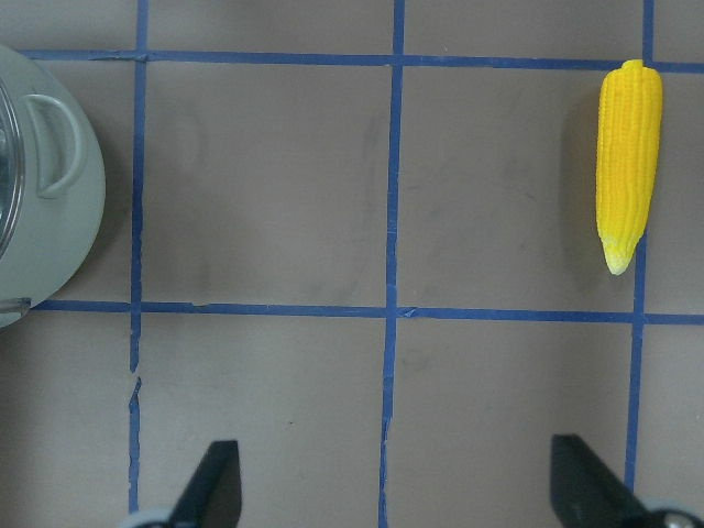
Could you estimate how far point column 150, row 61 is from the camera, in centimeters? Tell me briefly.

From the lens, point column 150, row 61 is about 47.8 cm away.

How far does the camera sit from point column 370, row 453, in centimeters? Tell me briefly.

Point column 370, row 453 has a depth from the camera of 49.5 cm.

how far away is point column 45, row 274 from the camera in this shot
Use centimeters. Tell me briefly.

The camera is separated from point column 45, row 274 by 40.9 cm.

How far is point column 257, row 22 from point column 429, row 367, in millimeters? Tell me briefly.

From point column 257, row 22 to point column 429, row 367 it is 364 mm.

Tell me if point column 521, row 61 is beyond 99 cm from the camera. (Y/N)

N

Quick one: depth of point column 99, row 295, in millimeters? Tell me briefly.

Point column 99, row 295 sits 487 mm from the camera.

